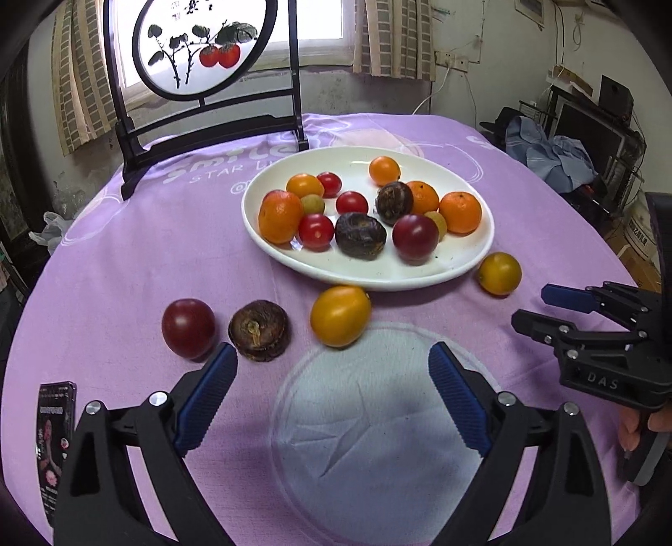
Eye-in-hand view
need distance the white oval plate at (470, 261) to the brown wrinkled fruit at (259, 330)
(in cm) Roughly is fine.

16

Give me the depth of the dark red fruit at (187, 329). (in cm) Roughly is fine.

15

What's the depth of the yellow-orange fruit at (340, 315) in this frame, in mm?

151

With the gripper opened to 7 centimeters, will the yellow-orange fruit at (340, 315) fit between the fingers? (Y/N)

Y.

